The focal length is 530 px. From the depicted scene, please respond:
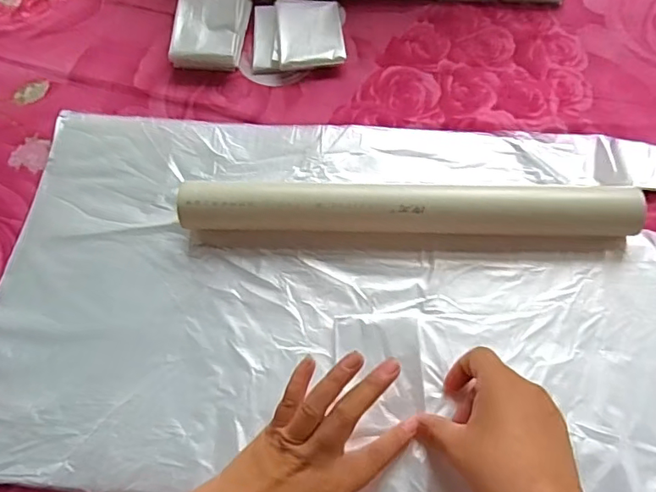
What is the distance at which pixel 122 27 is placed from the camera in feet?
1.76

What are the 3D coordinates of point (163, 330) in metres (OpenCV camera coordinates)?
(-0.127, 0.065, 0.415)

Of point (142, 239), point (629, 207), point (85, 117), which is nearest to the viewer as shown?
point (629, 207)

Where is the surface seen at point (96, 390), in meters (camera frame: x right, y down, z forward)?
(-0.171, 0.107, 0.402)

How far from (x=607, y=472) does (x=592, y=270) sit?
0.14 metres

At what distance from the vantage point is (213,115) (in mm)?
498

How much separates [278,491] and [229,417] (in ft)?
0.26

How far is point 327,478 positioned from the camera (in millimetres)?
332

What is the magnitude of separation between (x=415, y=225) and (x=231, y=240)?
0.15 m

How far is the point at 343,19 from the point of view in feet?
1.72

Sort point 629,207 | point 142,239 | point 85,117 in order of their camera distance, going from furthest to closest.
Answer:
point 85,117 > point 142,239 > point 629,207

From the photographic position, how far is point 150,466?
37.8 centimetres

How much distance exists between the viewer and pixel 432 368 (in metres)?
0.39

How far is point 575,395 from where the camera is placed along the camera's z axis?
37.4cm

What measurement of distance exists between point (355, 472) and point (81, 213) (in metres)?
0.31

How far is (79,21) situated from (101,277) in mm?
293

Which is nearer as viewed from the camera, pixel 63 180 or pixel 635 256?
pixel 635 256

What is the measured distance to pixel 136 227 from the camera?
0.45m

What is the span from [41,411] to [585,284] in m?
0.42

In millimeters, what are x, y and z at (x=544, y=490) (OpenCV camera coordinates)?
(115, 128, 281)

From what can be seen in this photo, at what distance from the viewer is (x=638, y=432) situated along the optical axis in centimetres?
36.0

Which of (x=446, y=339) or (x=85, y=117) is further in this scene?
(x=85, y=117)
